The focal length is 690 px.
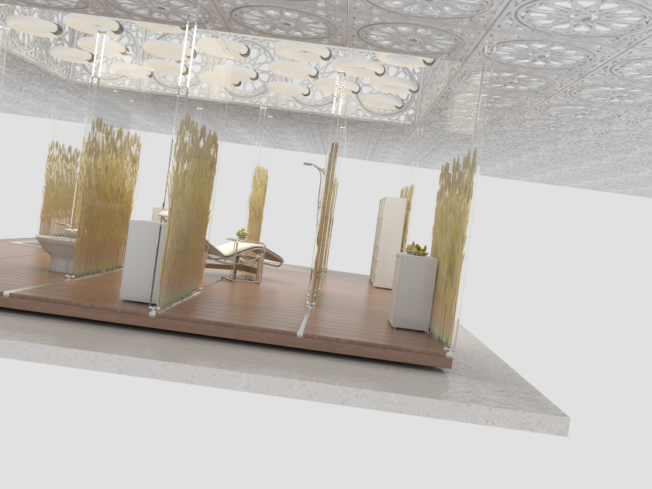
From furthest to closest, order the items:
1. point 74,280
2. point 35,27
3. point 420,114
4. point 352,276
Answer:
point 352,276 → point 420,114 → point 35,27 → point 74,280

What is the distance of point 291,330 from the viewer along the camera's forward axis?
5803 millimetres

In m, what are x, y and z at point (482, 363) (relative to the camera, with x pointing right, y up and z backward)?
(1.45, -1.10, -6.39)

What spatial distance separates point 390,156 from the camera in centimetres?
1747

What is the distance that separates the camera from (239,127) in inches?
610

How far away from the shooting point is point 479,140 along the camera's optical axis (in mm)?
5750

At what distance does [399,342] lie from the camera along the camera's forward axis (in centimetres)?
592

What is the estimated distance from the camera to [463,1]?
532 cm

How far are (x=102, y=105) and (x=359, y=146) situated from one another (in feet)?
31.4

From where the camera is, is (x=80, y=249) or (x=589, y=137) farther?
(x=589, y=137)

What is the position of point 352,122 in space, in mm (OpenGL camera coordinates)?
(477, 2216, -12380)

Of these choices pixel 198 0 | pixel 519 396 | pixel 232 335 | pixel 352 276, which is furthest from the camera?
pixel 352 276

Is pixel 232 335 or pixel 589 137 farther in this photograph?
pixel 589 137

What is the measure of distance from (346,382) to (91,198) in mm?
3853

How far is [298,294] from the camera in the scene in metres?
8.53

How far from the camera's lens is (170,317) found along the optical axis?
5780mm

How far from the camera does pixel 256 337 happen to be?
18.8ft

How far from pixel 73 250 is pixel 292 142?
10.4 meters

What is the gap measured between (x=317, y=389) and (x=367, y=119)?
7.96 metres

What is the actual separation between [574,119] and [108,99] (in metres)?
6.13

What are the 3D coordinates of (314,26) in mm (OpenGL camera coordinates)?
(-112, 2098, -6563)

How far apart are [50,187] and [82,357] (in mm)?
8129

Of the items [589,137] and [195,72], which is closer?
[195,72]
